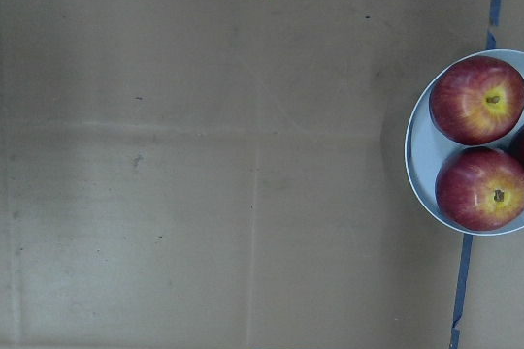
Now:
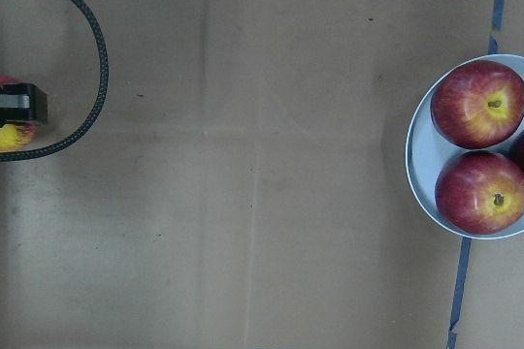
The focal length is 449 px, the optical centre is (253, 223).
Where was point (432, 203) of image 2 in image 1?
[432, 200]
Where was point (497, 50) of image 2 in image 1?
[495, 46]
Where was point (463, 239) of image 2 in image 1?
[464, 236]
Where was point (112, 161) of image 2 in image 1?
[111, 164]
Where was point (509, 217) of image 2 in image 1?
[510, 213]
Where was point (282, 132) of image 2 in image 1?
[281, 132]
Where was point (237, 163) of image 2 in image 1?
[236, 163]
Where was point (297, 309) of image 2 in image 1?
[299, 309]
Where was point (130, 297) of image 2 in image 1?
[132, 299]
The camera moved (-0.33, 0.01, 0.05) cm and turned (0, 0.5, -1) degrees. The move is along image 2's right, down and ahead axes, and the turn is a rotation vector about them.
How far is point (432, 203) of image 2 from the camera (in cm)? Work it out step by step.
In image 1: (432, 200)
Lens distortion: small
Without the rotation = (432, 200) rotated by (0, -0.5, 1) degrees = (428, 203)
Shift in x = 428 - 432 = -4 px, too small to triangulate
Depth ≈ 46.3 cm
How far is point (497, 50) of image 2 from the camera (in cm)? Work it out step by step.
In image 1: (495, 46)
Lens distortion: small
Without the rotation = (495, 46) rotated by (0, -0.5, 1) degrees = (493, 51)
Shift in x = 493 - 497 = -4 px, too small to triangulate
Depth ≈ 45.0 cm
